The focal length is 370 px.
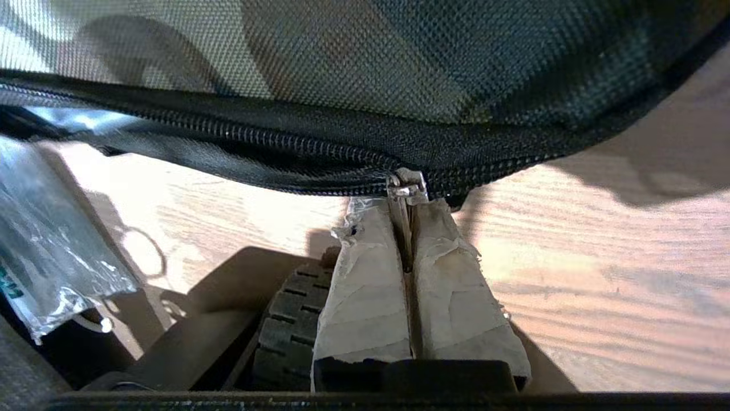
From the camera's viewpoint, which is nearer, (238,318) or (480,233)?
(480,233)

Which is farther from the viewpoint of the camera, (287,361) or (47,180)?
(47,180)

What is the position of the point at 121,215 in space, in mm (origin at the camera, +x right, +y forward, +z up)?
(-309, 460, -9)

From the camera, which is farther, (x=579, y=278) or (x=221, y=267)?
(x=221, y=267)

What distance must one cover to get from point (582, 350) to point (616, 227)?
157mm

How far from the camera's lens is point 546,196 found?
0.917 ft

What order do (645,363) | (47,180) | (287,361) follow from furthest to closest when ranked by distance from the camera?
(47,180)
(645,363)
(287,361)

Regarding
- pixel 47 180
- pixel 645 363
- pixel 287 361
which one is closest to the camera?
pixel 287 361

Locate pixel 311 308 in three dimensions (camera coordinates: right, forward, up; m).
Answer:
(-0.046, 0.303, -0.083)

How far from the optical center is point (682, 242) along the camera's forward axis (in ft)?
0.879

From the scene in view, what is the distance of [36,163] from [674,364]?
2.326ft

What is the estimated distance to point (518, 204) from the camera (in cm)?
29.0

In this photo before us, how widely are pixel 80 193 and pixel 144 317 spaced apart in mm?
262

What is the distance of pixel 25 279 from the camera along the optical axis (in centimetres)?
48.9

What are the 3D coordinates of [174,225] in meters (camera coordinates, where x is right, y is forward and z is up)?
(-0.231, 0.439, -0.020)

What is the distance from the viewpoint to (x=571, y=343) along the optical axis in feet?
1.193

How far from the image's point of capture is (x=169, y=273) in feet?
1.664

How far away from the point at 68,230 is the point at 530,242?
0.552m

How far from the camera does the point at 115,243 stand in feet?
1.648

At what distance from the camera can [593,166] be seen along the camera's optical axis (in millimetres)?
255

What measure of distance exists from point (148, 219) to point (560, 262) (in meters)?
0.455

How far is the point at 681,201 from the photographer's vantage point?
0.252 m

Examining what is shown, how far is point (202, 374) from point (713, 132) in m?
0.417
